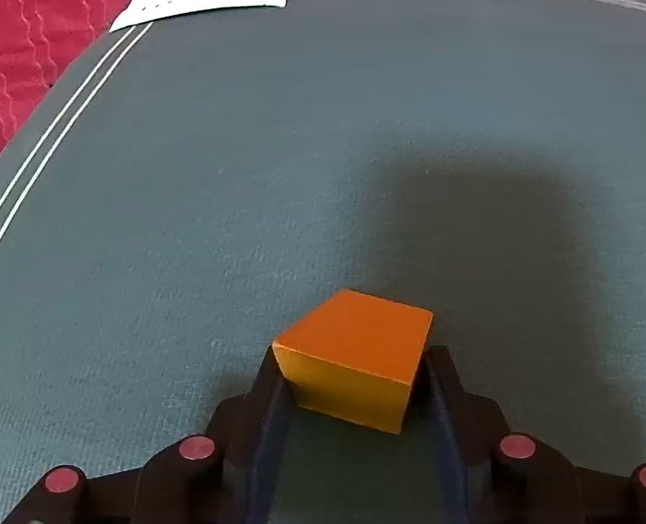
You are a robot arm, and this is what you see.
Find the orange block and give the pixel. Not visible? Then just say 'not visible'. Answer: column 359, row 357
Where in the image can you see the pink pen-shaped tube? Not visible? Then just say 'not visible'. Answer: not visible
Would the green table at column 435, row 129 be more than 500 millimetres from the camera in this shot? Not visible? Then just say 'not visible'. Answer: No.
